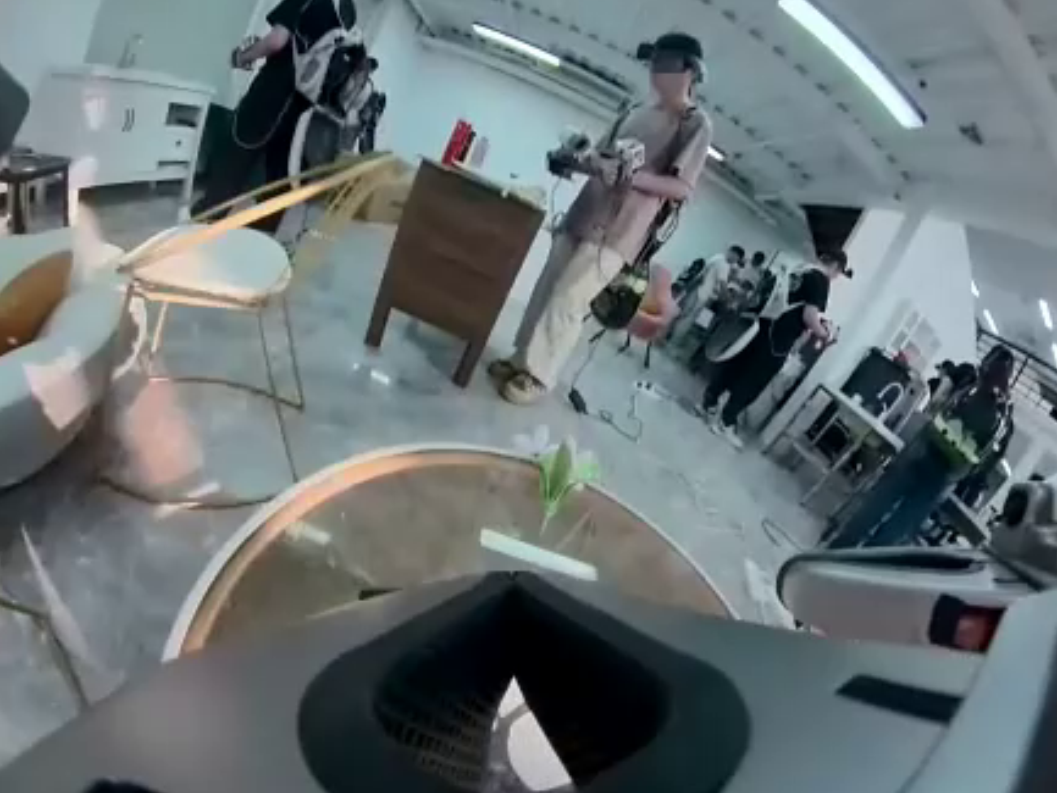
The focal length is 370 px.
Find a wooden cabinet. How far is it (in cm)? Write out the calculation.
Pixel: (450, 262)
Opposite edges: (390, 245), (506, 297)
Apparent span = √((506 − 390)² + (297 − 245)²) = 127 px
Actual span ≈ 45.9 cm
Distance from the camera = focal length × actual span ÷ apparent span = 370 × 45.9 ÷ 127 = 133.7 cm
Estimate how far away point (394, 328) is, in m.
1.68
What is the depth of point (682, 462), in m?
1.85
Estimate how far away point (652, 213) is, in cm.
127.4
